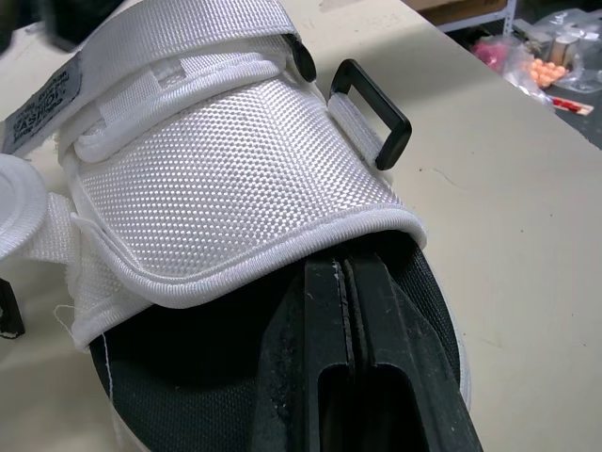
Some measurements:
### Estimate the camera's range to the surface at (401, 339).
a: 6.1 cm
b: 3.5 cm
a: 6.1 cm

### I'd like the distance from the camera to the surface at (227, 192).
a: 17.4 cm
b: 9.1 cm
b: 9.1 cm

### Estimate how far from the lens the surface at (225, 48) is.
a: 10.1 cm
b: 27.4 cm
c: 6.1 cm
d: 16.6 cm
a: 10.1 cm

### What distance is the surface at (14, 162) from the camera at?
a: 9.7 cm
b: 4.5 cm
a: 9.7 cm

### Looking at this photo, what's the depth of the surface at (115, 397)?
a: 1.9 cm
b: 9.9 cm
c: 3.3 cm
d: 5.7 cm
b: 9.9 cm

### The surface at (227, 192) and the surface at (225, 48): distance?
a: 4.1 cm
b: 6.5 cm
a: 4.1 cm

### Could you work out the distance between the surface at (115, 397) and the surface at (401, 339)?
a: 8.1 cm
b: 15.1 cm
a: 8.1 cm

